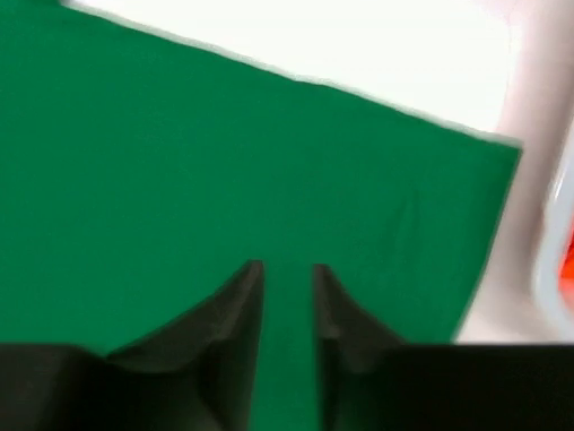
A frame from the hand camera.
Operator: From the camera, how far is the spot at pixel 37,3?
Robot: 15.0 inches.
Operator: What is the true 3D distance from the spot at pixel 522,274 to the spot at pixel 440,100?
Robot: 6.0 inches.
Operator: From the camera's point of view, is the spot at pixel 330,2 more than 7 inches away? (Y/N)
Robot: Y.
Operator: The spot at pixel 125,250 from the spot at pixel 330,2, distance?
Robot: 10.3 inches.
Operator: From the camera, how far is the spot at pixel 522,274?
Robot: 13.3 inches.
Operator: How far is the spot at pixel 125,250 from me, looking through this camera?
Robot: 14.6 inches.
